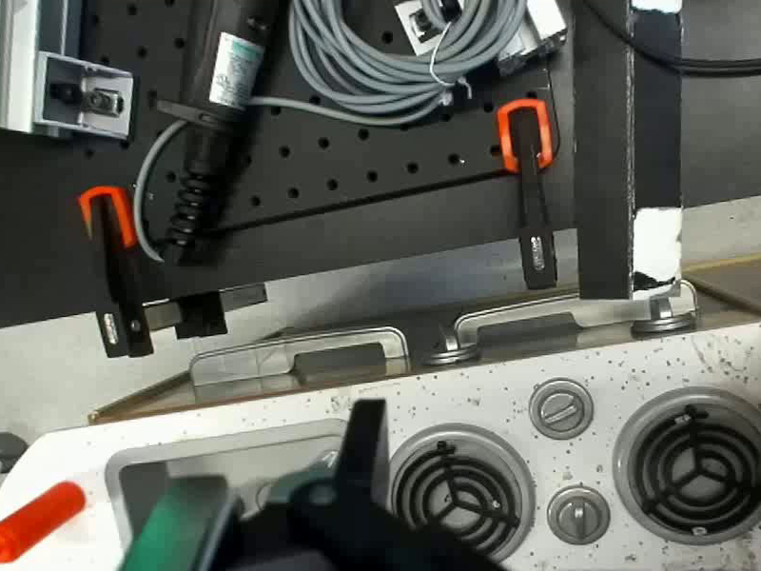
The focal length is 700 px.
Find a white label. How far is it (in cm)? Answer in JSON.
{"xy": [239, 55], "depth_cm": 39.4}
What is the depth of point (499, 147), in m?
0.414
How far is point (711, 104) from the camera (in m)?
0.401
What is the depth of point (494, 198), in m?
0.428
